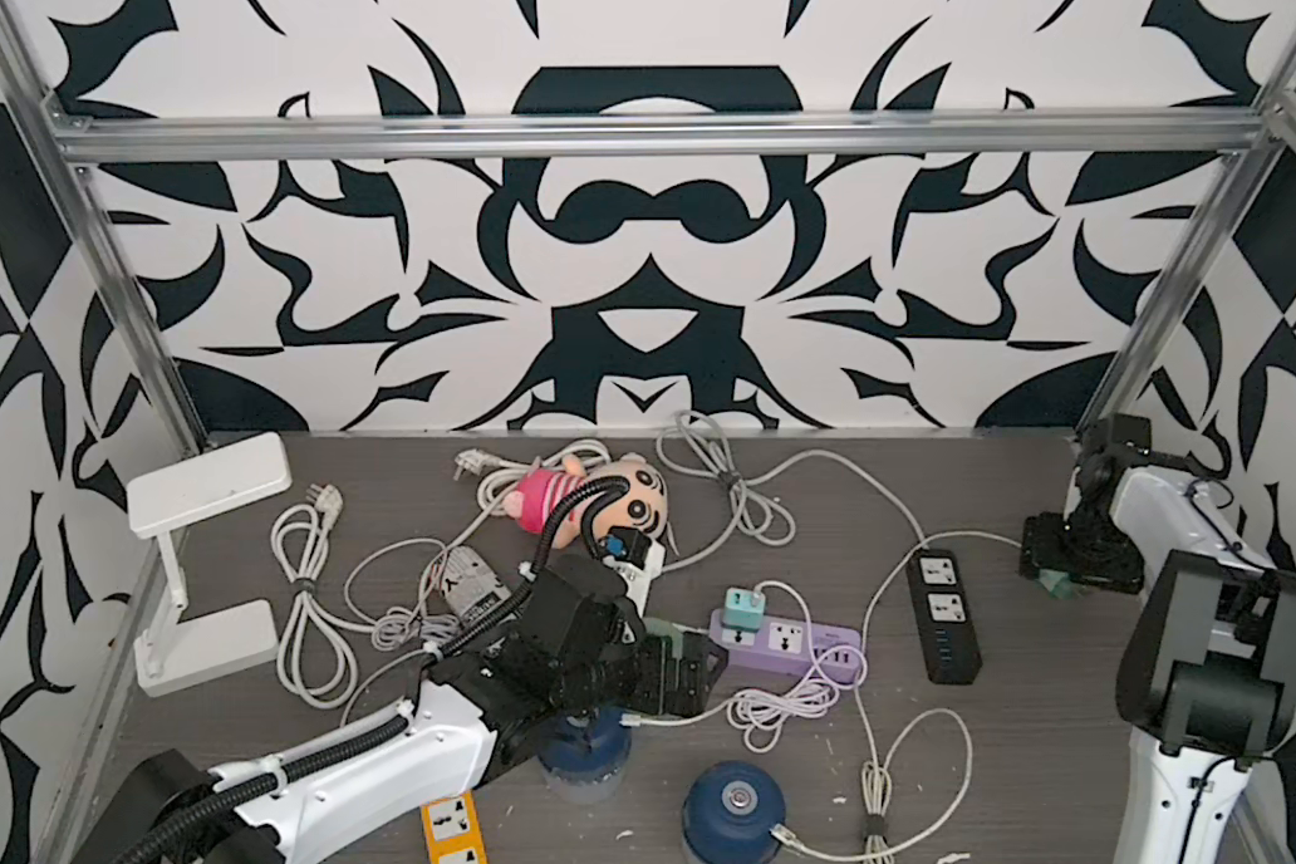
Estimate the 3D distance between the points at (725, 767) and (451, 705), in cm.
30.7
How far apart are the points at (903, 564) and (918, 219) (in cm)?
37.9
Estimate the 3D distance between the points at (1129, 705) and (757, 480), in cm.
53.1
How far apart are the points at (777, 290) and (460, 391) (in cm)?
41.3
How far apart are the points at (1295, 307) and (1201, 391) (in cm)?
15.4
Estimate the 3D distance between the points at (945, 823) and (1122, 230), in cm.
69.4
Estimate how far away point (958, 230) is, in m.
1.04
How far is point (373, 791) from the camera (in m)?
0.52
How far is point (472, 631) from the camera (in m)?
0.68
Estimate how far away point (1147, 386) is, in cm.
116.4
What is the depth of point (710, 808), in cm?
79.9
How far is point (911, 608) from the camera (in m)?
1.06
